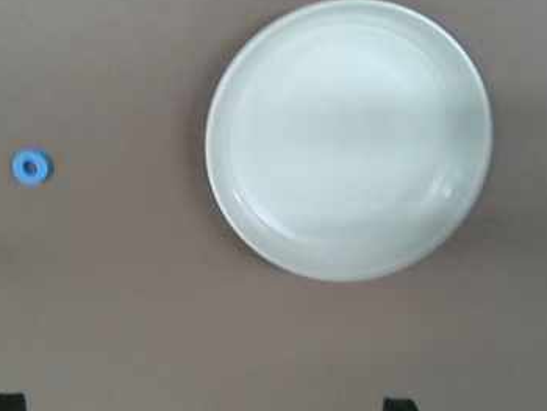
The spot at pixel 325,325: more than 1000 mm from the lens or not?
No.
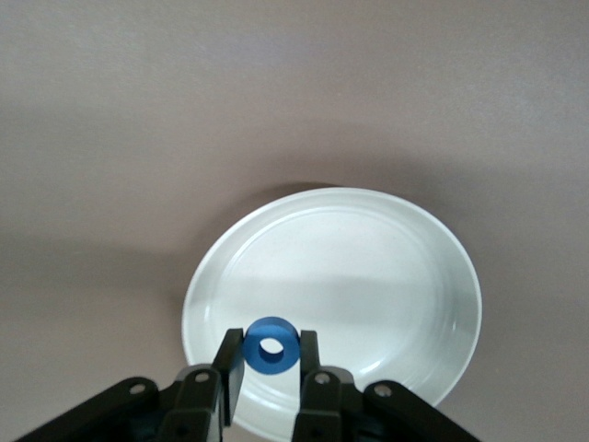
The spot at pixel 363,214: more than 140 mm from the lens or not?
Yes.
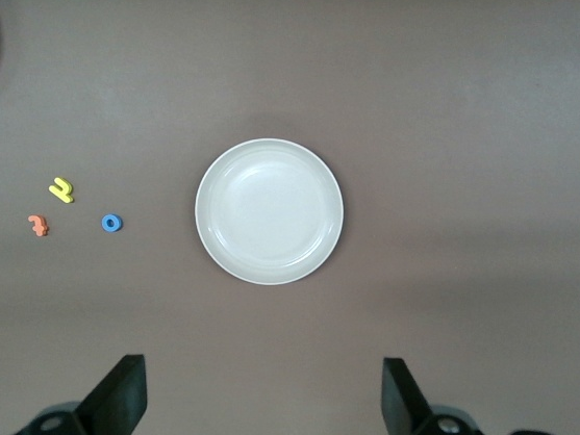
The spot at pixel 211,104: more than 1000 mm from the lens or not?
No.
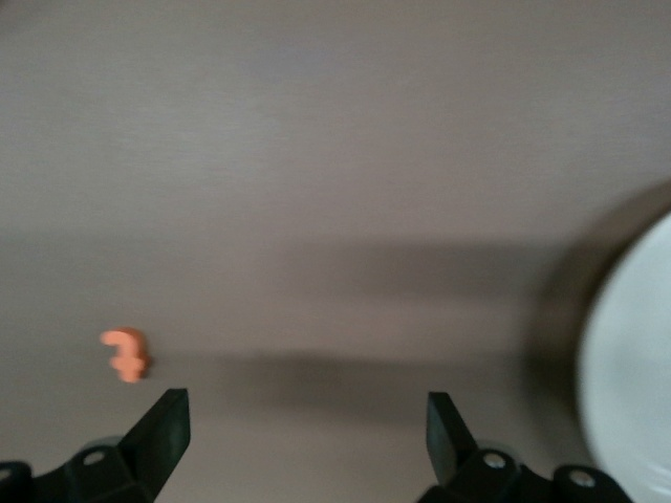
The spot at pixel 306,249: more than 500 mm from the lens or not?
No.
